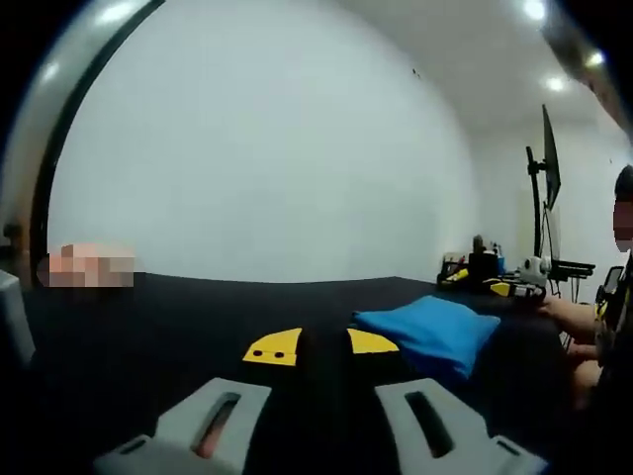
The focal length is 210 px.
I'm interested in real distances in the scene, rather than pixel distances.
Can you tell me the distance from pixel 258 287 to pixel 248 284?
0.04m

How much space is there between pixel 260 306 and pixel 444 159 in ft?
5.22

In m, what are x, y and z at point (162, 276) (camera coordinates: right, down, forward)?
(-0.392, 0.096, 0.406)

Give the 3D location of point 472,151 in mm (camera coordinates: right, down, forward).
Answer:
(1878, -1062, 1915)

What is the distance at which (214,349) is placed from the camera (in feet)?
0.57

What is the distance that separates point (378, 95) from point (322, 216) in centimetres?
73.8

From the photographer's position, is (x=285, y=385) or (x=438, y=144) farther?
(x=438, y=144)

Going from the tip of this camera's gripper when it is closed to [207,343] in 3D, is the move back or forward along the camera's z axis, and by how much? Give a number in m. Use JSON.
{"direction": "forward", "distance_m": 0.057}

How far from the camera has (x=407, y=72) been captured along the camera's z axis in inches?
42.42

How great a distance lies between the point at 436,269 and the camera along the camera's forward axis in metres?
1.23

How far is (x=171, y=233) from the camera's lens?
1.417 feet

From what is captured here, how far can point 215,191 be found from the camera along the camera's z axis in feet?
1.62

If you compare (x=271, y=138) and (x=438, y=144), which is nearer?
(x=271, y=138)

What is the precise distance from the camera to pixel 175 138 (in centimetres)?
41.2

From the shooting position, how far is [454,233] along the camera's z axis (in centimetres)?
140.7

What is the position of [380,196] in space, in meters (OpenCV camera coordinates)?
(0.257, -0.177, 0.856)

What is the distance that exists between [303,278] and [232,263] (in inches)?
9.05

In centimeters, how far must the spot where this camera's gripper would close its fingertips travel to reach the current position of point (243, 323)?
18.7

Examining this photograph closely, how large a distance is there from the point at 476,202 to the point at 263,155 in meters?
2.35

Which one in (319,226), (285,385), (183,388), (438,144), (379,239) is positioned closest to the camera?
(285,385)

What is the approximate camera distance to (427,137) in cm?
115.7

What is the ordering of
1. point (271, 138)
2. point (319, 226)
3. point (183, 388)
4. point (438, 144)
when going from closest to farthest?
point (183, 388) < point (271, 138) < point (319, 226) < point (438, 144)

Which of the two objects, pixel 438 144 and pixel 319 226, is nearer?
pixel 319 226

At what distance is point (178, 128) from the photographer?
41.2cm

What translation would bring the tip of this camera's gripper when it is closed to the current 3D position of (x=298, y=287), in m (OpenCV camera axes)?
(-0.058, 0.086, 0.441)

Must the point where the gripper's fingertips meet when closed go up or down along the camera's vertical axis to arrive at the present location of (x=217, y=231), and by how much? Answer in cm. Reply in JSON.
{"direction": "up", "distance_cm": 6.9}

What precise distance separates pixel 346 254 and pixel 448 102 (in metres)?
2.11
